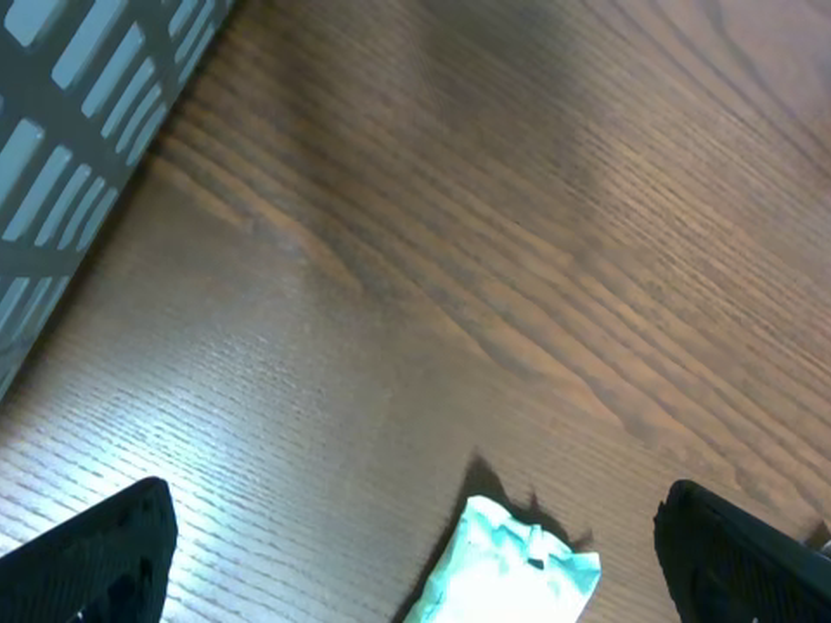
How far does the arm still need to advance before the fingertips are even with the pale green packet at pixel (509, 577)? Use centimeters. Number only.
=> 11.3
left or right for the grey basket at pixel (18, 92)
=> left
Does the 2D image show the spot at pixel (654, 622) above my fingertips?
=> no
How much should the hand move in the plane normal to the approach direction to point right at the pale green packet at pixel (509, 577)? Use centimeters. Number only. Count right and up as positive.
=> (4.7, -15.8)
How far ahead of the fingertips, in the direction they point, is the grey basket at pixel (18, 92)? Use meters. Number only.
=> 0.043
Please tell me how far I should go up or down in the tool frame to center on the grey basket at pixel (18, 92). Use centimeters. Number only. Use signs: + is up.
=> 6.3
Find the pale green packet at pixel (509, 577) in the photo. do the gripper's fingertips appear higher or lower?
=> higher
